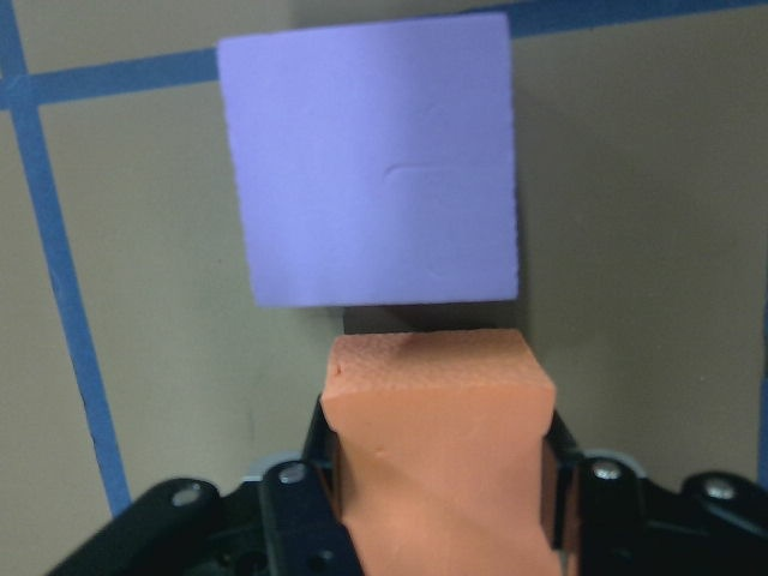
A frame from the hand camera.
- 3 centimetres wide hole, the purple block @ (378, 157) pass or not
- Nope.
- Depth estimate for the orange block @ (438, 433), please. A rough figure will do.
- 13 centimetres, roughly.
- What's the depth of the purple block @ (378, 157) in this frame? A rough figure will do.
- It's roughly 12 centimetres from the lens.
